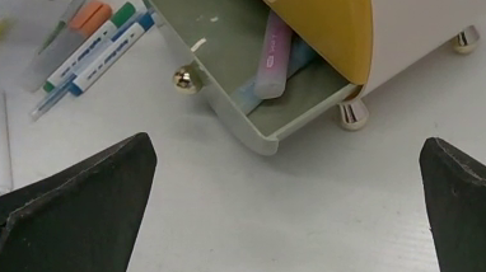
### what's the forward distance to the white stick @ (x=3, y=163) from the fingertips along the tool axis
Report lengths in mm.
134mm

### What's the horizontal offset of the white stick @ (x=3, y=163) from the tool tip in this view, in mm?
250mm to the left

